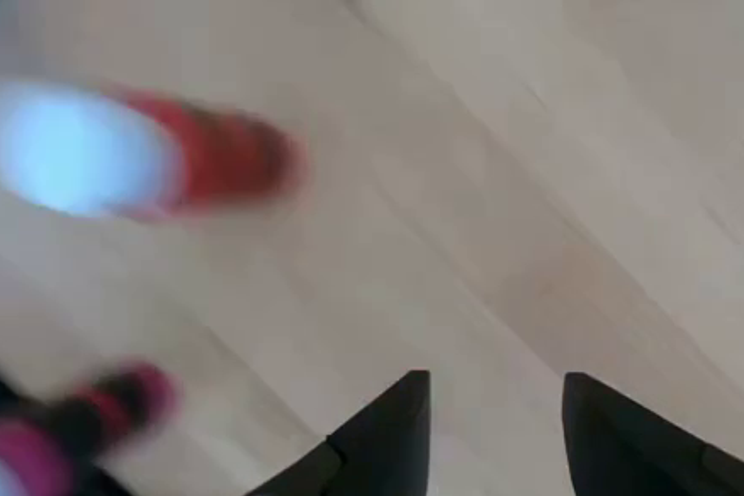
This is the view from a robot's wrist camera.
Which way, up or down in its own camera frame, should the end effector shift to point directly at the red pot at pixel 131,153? up
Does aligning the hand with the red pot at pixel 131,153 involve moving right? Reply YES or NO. NO
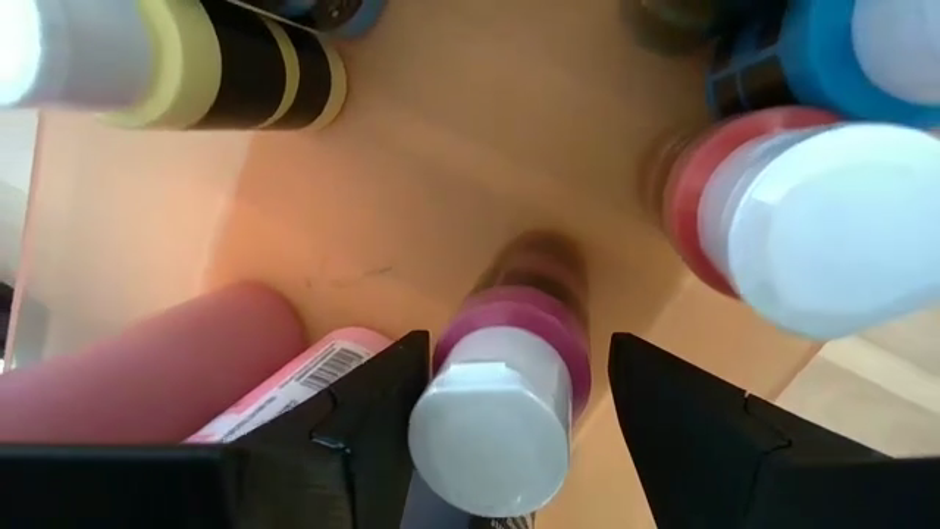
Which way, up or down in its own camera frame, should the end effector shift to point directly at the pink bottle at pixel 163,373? down
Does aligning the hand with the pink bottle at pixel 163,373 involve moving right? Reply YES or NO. NO
